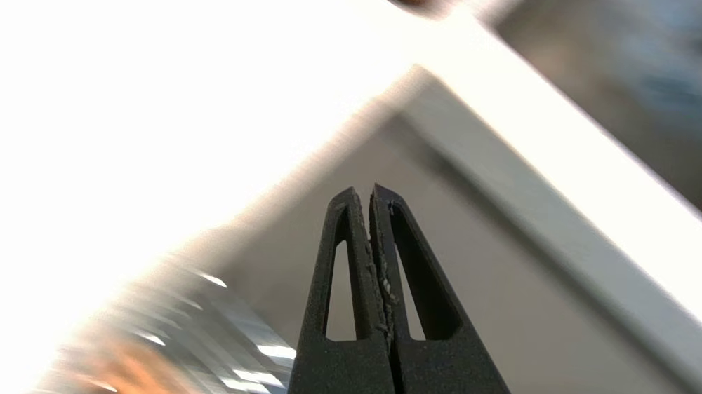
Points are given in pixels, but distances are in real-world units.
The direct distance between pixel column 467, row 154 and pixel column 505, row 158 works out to 25 millimetres.
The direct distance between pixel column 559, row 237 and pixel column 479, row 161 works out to 77 millimetres.
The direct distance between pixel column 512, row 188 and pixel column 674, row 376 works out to 188 millimetres.
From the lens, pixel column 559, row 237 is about 321 millimetres away.
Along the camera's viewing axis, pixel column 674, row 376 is 334 millimetres out.
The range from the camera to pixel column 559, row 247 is 325 millimetres.
